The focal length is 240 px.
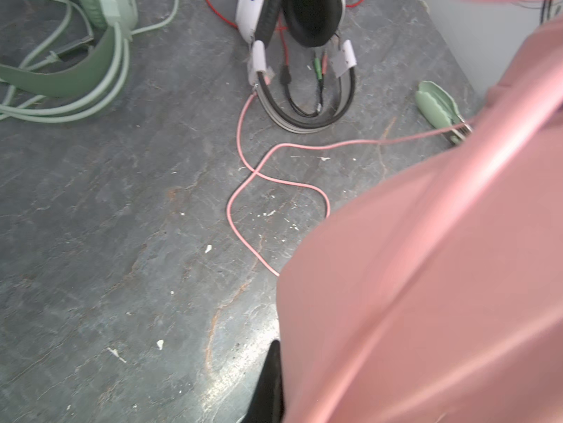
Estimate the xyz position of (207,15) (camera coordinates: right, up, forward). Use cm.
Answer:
(-11.2, 27.8, 36.7)

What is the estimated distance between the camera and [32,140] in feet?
0.931

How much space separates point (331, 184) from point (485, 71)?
0.456 m

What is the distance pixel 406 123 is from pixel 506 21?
0.940 feet

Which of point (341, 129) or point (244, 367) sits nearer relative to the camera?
point (244, 367)

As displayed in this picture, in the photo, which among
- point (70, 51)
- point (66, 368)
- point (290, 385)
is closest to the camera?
point (290, 385)

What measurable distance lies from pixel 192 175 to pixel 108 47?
0.506ft

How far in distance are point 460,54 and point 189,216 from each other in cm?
65.6

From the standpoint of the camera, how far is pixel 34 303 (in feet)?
0.857

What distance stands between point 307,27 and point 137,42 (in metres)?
0.246

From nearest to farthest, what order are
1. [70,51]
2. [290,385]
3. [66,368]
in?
[290,385] → [66,368] → [70,51]

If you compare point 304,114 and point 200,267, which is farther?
point 304,114

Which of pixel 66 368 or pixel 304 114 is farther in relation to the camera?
pixel 304 114

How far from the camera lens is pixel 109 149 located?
0.997ft

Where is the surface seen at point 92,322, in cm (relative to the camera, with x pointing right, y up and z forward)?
(-21.4, -11.7, 27.2)

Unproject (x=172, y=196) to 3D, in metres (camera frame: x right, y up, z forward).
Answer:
(-0.143, 0.018, 0.315)

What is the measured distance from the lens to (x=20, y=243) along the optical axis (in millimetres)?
266

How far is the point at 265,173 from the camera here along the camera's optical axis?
355 millimetres

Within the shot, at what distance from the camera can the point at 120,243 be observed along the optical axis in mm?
291

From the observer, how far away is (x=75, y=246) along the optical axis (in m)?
0.279

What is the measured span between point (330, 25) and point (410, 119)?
0.732 feet

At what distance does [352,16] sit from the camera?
44.7 cm

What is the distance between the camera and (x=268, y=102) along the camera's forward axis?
338 millimetres
